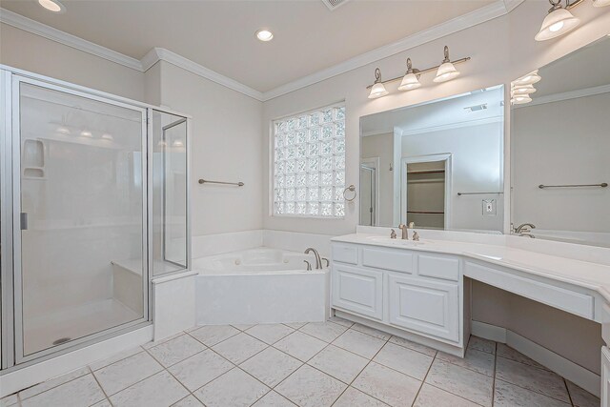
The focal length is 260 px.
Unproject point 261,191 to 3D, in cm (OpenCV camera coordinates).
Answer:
(-63, -18, 373)

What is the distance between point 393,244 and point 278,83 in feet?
8.17

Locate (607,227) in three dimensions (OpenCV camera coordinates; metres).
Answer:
(1.62, 0.13, 1.38)

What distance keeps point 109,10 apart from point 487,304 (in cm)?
385

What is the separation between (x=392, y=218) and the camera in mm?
2545

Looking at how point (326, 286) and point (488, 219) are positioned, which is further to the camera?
point (326, 286)

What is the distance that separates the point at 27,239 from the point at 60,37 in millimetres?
1894

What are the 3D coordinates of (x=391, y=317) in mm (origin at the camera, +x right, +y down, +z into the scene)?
(693, 918, 2066)

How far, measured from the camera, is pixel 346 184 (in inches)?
113

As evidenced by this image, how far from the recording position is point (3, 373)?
147 centimetres

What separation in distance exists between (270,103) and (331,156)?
1.29 metres

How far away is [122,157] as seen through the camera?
2.15 metres

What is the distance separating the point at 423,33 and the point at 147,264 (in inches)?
122

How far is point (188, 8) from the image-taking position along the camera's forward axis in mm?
2021

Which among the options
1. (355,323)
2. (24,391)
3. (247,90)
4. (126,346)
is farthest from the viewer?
(247,90)

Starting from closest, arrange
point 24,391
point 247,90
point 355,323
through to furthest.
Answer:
point 24,391 < point 355,323 < point 247,90

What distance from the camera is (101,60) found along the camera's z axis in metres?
2.57

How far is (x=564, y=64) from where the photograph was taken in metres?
1.59

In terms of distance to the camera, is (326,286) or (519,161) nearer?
(519,161)

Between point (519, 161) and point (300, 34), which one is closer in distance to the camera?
point (519, 161)

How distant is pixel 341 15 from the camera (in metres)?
2.12

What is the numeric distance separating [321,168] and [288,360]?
2.09 meters

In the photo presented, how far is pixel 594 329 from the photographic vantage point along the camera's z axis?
151 centimetres
